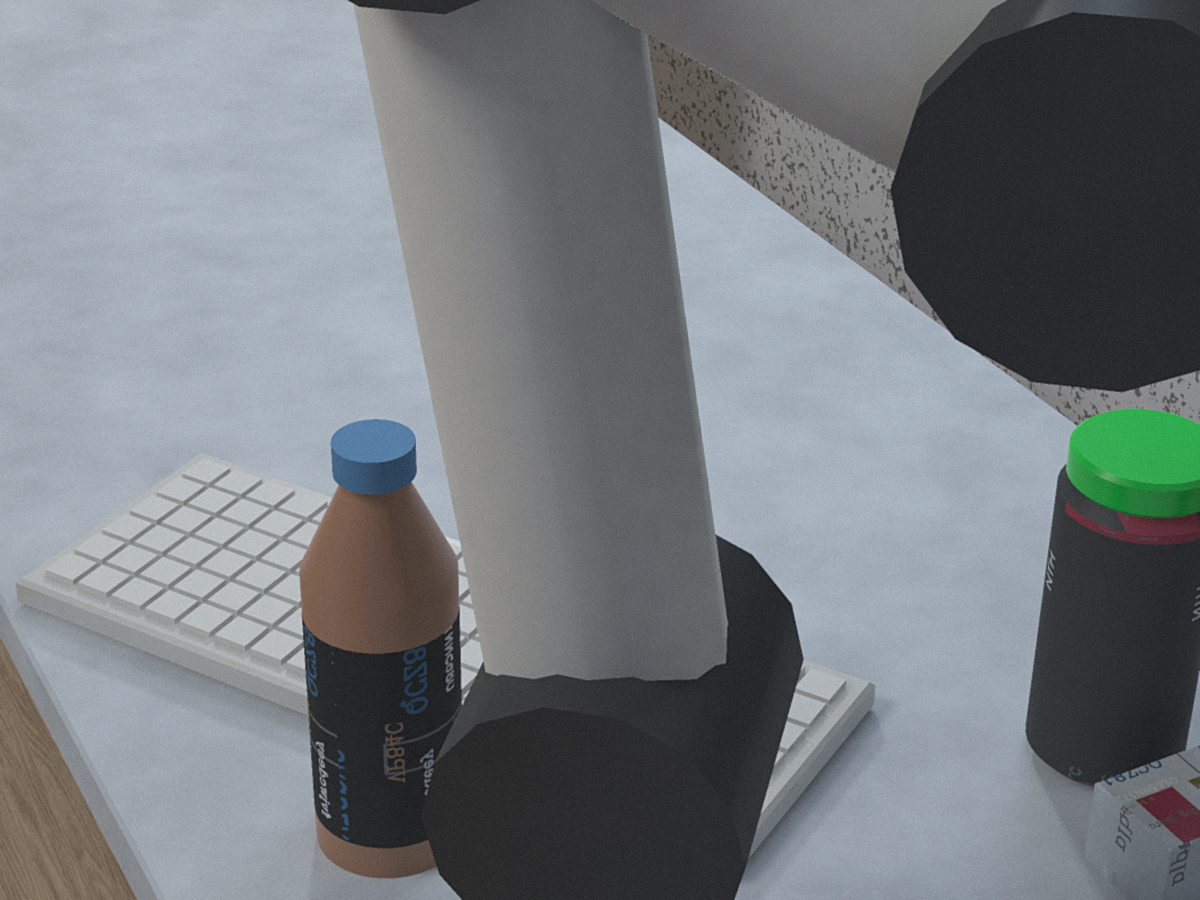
Operator: distance camera the bottle at pixel (378, 654)
In cm, please. Leave out the unit.
Robot: 84.7
Operator: Depth-wise, which is further back, point (433, 297) or the jar at pixel (1120, 598)?
Robot: jar at pixel (1120, 598)
Operator: How far away does point (75, 184) sit from the point where this was shot? In cm, please. Leave out the unit.
Robot: 143.4
Operator: Which of these is closer to the viewer: point (1001, 190) or point (1055, 391)?
Robot: point (1001, 190)
